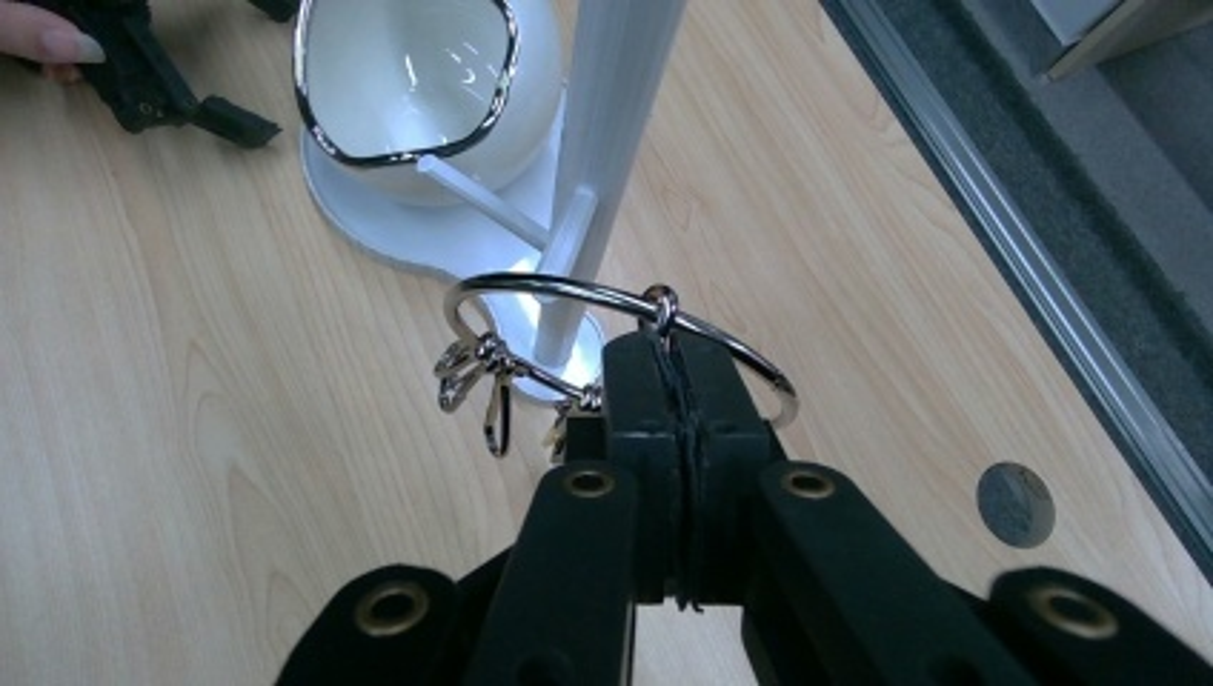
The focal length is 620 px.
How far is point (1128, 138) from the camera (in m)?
1.313
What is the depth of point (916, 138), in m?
1.240
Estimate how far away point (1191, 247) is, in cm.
125.8
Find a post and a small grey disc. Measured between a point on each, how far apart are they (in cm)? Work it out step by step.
Post: pixel (607, 130), depth ≈ 14.1 cm
Small grey disc: pixel (1014, 504), depth ≈ 36.6 cm
Difference in the image plane ≈ 28.2 cm
Depth difference = 36.6 - 14.1 = 22.5 cm
Straight-line distance = sqrt(difference in the image plane^2 + depth difference^2) = sqrt(28.2^2 + 22.5^2) = 36.1 cm
